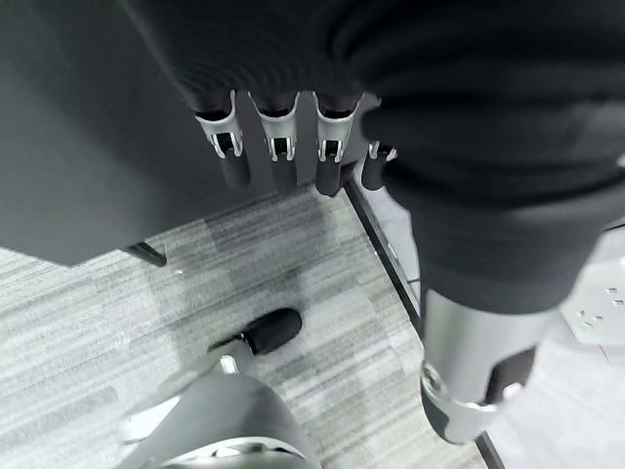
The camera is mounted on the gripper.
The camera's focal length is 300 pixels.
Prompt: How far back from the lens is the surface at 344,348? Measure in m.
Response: About 0.626 m

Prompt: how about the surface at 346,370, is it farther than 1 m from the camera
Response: No

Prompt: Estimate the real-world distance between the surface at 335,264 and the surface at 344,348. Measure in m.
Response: About 0.176 m

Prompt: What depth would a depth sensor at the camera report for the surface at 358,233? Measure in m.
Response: About 0.688 m

